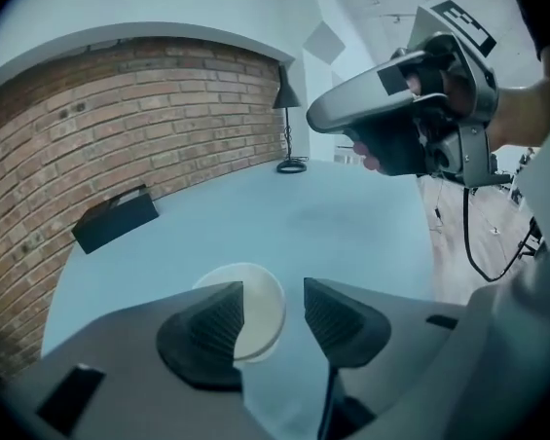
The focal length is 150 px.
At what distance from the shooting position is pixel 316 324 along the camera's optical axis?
8.3 cm

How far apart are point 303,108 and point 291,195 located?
0.718m

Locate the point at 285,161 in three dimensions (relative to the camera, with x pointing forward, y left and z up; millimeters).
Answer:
(744, -58, 312)

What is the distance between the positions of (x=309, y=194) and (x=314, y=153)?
664mm

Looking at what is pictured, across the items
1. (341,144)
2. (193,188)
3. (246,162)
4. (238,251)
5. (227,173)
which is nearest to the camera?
(238,251)

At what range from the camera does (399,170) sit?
112mm

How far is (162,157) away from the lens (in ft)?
1.556

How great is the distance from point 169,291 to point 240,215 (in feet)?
0.723

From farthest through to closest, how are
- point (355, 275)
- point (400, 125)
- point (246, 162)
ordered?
point (246, 162), point (355, 275), point (400, 125)

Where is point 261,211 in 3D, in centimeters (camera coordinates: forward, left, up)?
(36.0, 3.3, 2.0)

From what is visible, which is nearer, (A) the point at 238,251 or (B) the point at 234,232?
(A) the point at 238,251

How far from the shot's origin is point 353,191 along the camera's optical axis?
1.378 feet

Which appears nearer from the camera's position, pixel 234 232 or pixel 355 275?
pixel 355 275

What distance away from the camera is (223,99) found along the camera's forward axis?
56.4 centimetres

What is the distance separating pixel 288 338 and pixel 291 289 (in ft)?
0.199

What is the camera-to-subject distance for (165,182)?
1.697ft

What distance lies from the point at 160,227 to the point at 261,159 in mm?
708

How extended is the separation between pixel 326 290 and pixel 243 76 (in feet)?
3.184

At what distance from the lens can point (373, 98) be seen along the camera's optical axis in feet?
0.225

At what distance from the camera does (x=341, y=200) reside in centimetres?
37.7

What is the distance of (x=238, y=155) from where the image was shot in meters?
0.744

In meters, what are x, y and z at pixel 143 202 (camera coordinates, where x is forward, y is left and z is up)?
(0.330, 0.368, 0.042)

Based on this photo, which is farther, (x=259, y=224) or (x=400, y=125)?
(x=259, y=224)
